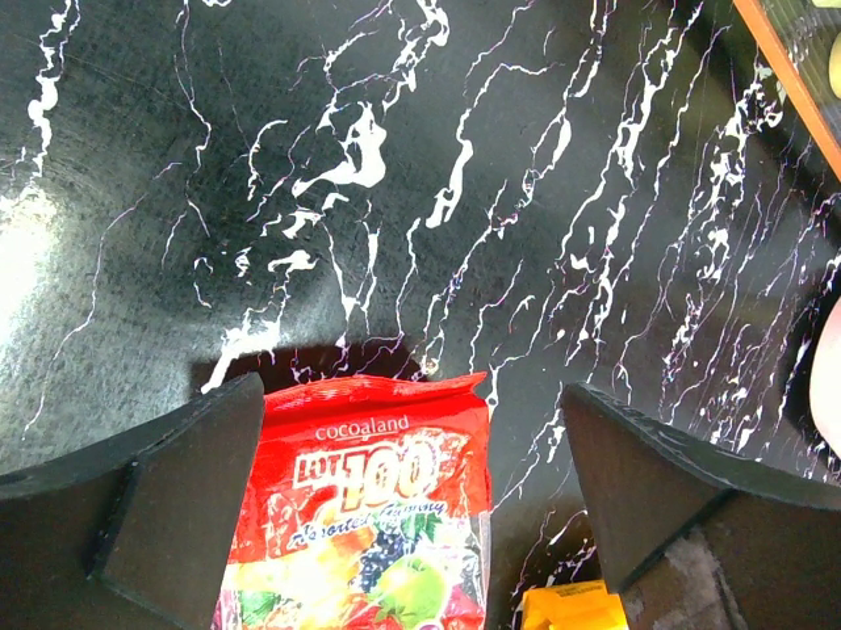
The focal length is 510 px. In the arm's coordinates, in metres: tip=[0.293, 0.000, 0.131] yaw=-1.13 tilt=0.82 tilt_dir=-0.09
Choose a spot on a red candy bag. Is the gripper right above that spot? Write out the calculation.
Red candy bag: pixel (363, 530)
Spot straight below the gripper: (300, 318)
Offset right in the image ≈ 0.012 m
Offset up in the image ≈ -0.090 m
Image right, in the arm's axes = (cos(yaw), sin(yaw)) = (cos(-1.13), sin(-1.13)) = (0.427, -0.904)
Image up, in the arm's axes = (-sin(yaw), cos(yaw)) = (0.904, 0.427)
Move = offset right × image right + offset up × image up = 0.012 × (0.427, -0.904) + (-0.090) × (0.904, 0.427) = (-0.076, -0.049) m
New position = tip + move = (0.293, 0.000) + (-0.076, -0.049) = (0.217, -0.049) m
Length of the move = √((-0.076)² + (-0.049)²) = 0.090 m
Lined up (within 0.02 m)? 0.090 ≥ 0.02, so no
